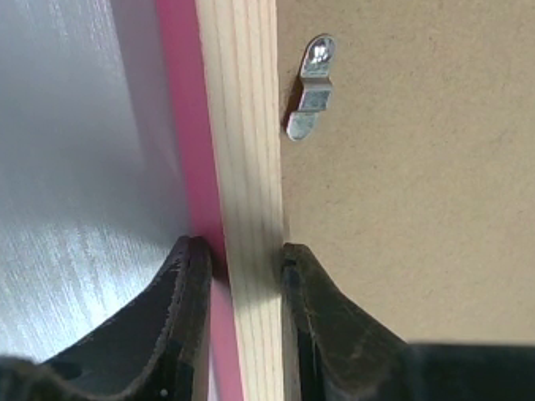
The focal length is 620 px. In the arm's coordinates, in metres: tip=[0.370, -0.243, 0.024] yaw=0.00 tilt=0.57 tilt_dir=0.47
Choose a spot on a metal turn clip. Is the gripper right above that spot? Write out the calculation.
Metal turn clip: at (309, 86)
Where the gripper would land: (245, 252)
Gap right in the picture ≈ 0.013 m
Gap up in the picture ≈ 0.043 m
Picture right, in the arm's axes = (cos(yaw), sin(yaw)) = (cos(0.00), sin(0.00)) = (1.000, 0.000)
Picture up, in the arm's axes = (-sin(yaw), cos(yaw)) = (0.000, 1.000)
Move = gap right * picture right + gap up * picture up = 0.013 * (1.000, 0.000) + 0.043 * (0.000, 1.000) = (0.013, 0.043) m
Goal = tip + move = (0.370, -0.243) + (0.013, 0.043) = (0.383, -0.200) m
Distance to move = sqrt(0.013^2 + 0.043^2) = 0.045 m
Lined up (within 0.02 m)? 0.045 >= 0.02, so no
